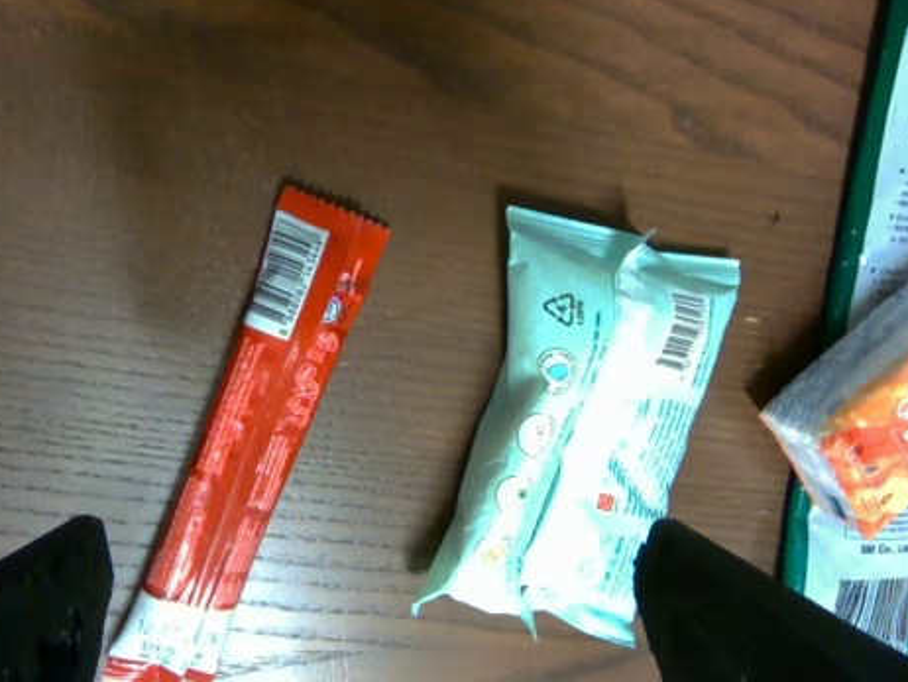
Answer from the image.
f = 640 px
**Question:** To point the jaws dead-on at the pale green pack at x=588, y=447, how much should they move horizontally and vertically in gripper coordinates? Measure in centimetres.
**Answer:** 7 cm to the right, 4 cm down.

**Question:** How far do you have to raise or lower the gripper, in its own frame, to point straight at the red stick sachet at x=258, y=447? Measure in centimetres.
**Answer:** 4 cm down.

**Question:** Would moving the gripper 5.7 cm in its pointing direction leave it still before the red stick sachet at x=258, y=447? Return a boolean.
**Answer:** True

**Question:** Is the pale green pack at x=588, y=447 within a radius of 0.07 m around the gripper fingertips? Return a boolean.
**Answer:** False

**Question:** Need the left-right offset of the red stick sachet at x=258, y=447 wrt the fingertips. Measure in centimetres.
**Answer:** 3 cm to the left.

